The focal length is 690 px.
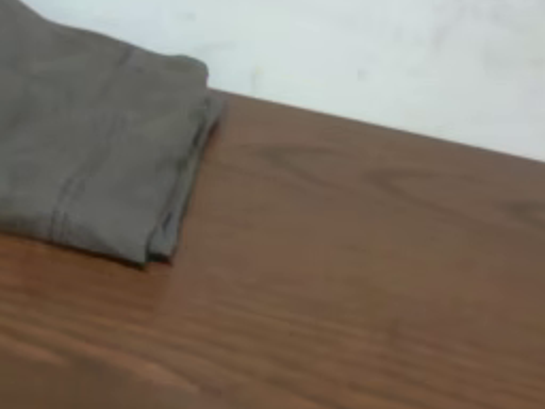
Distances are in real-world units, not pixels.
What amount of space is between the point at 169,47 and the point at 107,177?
221mm

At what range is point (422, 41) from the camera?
55.9 centimetres

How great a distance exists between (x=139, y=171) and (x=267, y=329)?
122 mm

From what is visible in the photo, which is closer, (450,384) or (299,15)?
(450,384)

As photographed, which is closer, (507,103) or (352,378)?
(352,378)

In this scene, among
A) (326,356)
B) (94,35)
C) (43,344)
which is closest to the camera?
(43,344)

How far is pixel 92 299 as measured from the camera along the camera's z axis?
355 millimetres

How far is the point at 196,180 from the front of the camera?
471 millimetres

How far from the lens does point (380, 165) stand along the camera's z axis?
21.30 inches

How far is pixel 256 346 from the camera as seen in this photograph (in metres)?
0.348

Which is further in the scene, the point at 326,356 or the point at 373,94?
the point at 373,94

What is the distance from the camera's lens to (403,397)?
336 mm

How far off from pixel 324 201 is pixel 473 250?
10.6 cm

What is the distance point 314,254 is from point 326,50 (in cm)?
21.6

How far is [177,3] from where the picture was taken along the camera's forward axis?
1.849 ft

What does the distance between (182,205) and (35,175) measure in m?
0.086

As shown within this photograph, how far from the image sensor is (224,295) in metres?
0.377

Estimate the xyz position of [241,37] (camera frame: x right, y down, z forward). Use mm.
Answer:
(-25, -137, 573)

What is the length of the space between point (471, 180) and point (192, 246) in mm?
254

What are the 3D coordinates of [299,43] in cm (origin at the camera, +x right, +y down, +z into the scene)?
(2.2, -13.2, 57.1)

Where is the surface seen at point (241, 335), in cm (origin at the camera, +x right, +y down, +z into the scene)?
(-1.6, 6.7, 35.2)

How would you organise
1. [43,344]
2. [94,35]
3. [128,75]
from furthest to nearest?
[94,35] > [128,75] > [43,344]

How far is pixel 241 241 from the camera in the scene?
42.1 cm
